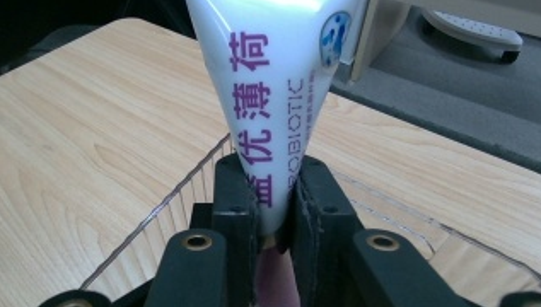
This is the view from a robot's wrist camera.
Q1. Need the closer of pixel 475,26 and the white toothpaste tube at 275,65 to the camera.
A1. Should be the white toothpaste tube at 275,65.

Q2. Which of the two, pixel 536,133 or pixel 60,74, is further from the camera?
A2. Pixel 536,133 is further away.

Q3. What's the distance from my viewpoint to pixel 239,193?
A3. About 0.08 metres.

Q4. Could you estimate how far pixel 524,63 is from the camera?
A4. Roughly 1.58 metres.

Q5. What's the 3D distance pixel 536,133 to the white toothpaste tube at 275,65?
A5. Just about 1.47 metres.

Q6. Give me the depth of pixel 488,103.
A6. Close to 1.38 metres.

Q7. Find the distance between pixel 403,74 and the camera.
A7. Its depth is about 1.48 metres.

